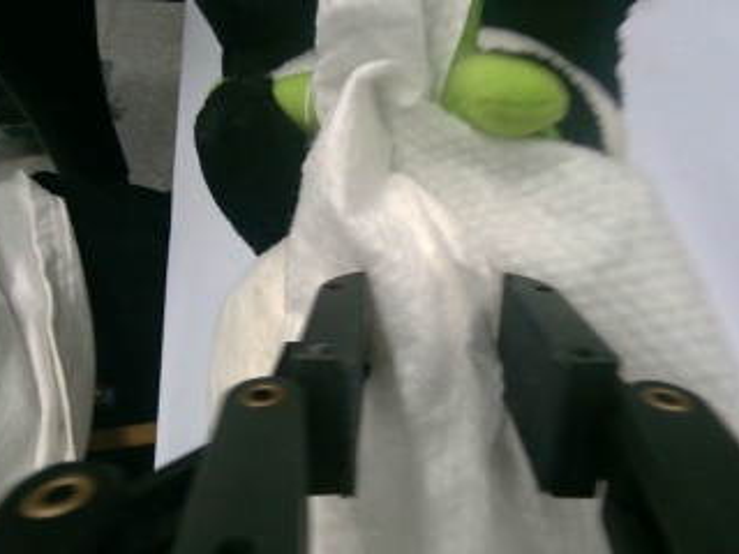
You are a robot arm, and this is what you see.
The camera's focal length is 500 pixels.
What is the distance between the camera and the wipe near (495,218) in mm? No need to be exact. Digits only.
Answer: 108
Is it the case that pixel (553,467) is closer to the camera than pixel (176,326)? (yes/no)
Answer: yes
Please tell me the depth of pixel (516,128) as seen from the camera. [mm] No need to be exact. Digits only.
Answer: 104
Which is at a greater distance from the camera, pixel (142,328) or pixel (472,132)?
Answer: pixel (142,328)
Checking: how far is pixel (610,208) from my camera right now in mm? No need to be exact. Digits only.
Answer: 98
